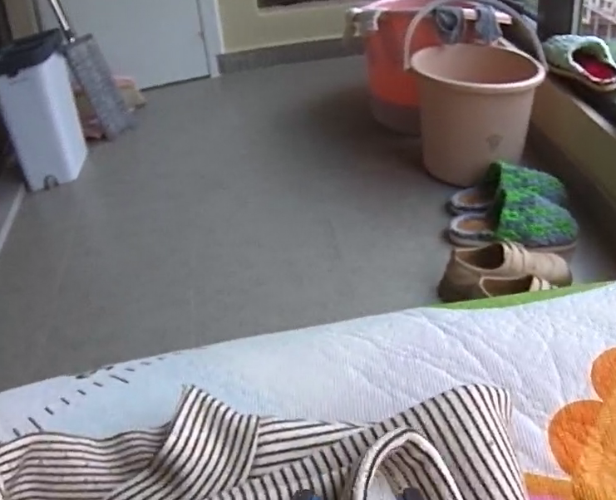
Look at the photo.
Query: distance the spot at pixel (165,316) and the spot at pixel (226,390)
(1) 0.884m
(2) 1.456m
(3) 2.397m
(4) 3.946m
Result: (1)
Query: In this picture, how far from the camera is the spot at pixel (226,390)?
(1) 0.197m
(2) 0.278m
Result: (2)
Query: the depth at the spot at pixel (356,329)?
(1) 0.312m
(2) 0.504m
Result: (1)
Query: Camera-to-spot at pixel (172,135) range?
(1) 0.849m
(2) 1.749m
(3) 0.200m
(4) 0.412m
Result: (2)
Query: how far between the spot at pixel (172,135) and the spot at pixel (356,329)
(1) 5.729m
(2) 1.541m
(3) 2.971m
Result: (2)
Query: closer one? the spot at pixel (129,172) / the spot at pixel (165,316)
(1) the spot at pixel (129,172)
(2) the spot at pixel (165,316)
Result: (2)
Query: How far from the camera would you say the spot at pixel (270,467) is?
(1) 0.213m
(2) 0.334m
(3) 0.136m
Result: (1)
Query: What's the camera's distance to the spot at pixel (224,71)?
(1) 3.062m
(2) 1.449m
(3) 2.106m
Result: (3)
